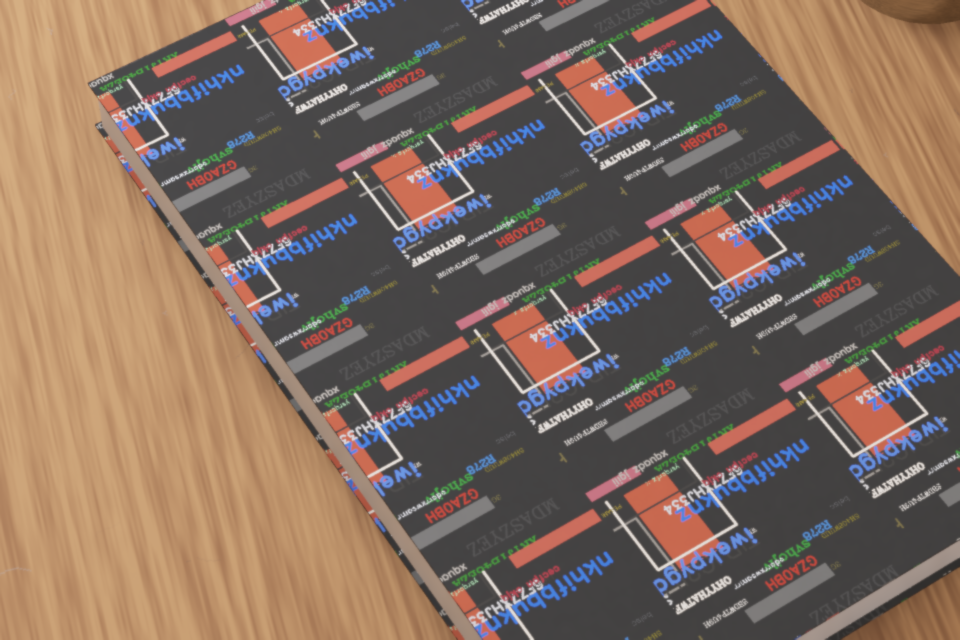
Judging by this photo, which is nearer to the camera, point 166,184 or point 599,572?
point 599,572

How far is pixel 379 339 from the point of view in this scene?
0.672 meters

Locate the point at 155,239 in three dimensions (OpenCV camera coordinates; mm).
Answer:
(-92, -23, 713)

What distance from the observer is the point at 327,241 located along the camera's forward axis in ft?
2.261

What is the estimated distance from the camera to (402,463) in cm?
65.1

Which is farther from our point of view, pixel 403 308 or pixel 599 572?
pixel 403 308

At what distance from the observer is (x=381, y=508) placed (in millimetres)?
658

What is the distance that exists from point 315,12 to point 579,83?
80 mm

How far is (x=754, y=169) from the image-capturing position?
0.706 metres

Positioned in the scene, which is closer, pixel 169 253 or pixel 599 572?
pixel 599 572

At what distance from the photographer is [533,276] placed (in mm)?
684

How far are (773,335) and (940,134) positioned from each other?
0.340ft

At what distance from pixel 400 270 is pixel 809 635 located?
0.486 ft

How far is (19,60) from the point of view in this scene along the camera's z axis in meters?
0.748

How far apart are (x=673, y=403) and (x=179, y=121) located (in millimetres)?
164

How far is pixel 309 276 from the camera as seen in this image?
0.683 m

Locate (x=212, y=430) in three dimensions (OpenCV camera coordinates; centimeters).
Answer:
(-7.2, 3.0, 67.9)

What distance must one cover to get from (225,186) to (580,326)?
0.352 feet

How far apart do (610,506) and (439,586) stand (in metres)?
0.048

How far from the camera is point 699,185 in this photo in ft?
2.304

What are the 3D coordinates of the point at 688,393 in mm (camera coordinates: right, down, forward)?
(55, 19, 665)
